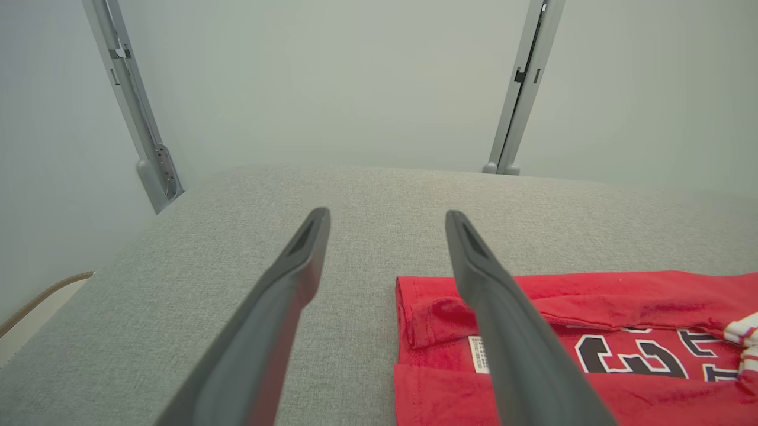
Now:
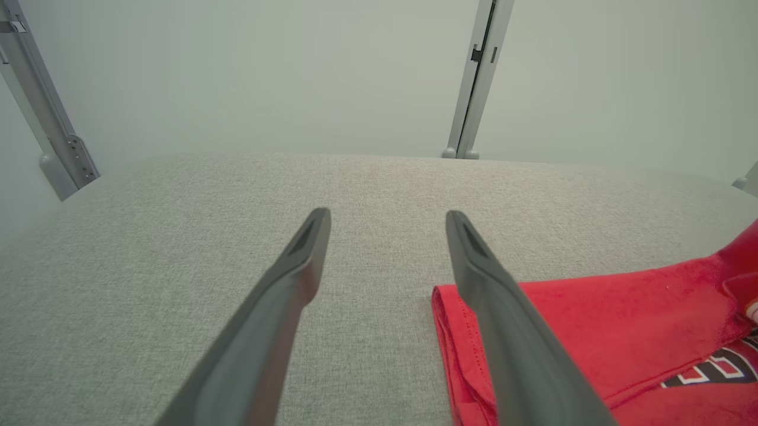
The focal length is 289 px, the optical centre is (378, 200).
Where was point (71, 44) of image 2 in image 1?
[165, 68]
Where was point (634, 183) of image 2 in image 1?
[674, 203]
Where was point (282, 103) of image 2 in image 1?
[338, 121]
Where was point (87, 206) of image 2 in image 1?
[200, 205]
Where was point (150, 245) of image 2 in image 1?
[257, 237]
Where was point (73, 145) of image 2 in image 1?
[160, 153]
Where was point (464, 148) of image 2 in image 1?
[505, 163]
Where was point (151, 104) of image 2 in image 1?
[227, 120]
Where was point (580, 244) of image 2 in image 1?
[614, 254]
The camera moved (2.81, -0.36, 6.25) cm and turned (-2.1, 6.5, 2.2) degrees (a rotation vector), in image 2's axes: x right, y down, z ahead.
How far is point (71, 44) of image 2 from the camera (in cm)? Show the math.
Same point in image 1: (165, 68)
Lens distortion: too large to triangulate
Depth ≈ 60.0 cm
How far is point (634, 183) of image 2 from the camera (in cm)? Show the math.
Same point in image 1: (674, 203)
Lens distortion: too large to triangulate
Depth ≈ 42.5 cm
